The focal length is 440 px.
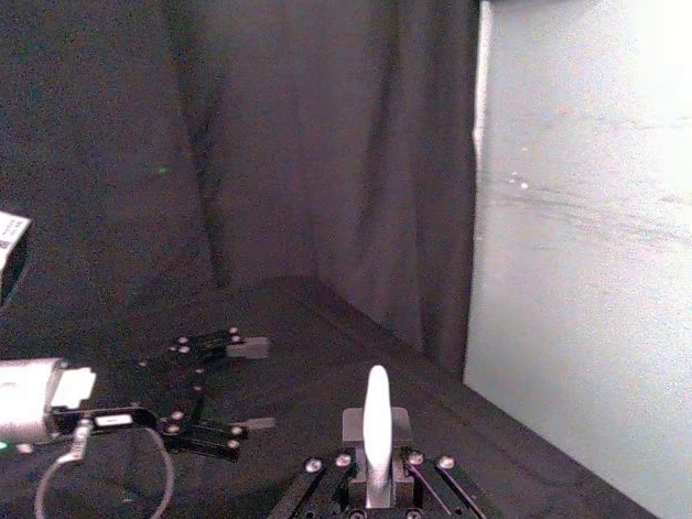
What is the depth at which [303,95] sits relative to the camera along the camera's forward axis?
28.67 inches

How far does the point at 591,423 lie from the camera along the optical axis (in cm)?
71.4

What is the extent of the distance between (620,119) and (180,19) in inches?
24.99

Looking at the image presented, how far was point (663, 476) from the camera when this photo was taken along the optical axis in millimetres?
631

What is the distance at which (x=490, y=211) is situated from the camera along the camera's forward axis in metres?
0.81

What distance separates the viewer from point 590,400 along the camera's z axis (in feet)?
2.32

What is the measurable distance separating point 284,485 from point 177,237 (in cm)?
47.9

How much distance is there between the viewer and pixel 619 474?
0.69 meters

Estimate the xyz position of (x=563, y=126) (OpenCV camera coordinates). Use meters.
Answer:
(0.331, -0.203, 0.657)

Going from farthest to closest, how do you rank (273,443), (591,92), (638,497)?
(638,497) → (591,92) → (273,443)

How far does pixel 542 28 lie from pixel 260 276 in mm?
627

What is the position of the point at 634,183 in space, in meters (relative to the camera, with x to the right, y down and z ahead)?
(0.394, -0.104, 0.589)

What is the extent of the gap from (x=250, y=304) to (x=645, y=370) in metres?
0.61

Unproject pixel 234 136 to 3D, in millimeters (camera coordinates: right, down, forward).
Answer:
(-184, -203, 712)

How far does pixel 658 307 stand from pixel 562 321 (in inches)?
6.01

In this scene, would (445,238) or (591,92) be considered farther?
(445,238)

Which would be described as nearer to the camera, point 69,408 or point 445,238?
point 69,408

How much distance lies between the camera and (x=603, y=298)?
0.66 m

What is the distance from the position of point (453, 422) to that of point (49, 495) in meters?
0.38

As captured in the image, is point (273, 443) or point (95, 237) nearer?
point (273, 443)

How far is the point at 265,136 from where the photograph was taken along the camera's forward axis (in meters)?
0.73

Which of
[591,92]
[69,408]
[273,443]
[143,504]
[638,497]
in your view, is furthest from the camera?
[638,497]

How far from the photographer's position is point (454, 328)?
88.1 centimetres
